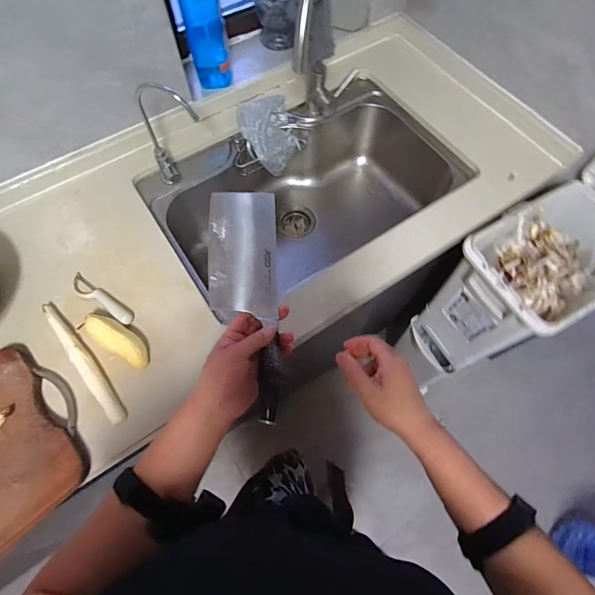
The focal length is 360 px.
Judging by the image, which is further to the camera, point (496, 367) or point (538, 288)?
point (496, 367)

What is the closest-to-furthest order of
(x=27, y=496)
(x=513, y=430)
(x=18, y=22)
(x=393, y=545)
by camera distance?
(x=27, y=496), (x=18, y=22), (x=393, y=545), (x=513, y=430)

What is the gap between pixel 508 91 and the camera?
852 mm

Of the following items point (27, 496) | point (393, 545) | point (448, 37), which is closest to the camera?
point (27, 496)

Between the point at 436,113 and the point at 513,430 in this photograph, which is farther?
the point at 513,430

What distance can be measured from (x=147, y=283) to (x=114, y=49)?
0.45 meters

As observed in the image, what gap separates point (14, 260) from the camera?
70.7 cm

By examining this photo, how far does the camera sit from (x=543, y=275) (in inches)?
28.88

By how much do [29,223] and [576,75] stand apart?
116.4cm

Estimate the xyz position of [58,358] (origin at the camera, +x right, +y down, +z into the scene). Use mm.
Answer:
(-410, 104, 618)

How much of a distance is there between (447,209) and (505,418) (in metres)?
0.99

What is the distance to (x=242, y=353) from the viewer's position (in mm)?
416

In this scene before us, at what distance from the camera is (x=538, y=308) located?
28.68 inches

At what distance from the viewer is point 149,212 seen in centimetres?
77.8

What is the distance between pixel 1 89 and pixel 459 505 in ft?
3.11

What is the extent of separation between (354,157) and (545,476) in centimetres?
127.1

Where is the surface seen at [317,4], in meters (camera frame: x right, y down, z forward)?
(0.033, -0.479, 0.590)

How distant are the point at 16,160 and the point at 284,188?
0.62 m

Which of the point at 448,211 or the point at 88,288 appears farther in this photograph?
the point at 448,211

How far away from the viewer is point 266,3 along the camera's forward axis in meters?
0.84

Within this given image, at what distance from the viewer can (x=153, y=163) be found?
2.645 ft

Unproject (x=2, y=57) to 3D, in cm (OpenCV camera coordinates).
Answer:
(-50.7, -41.2, 61.9)

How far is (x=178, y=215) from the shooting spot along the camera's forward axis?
2.707 ft
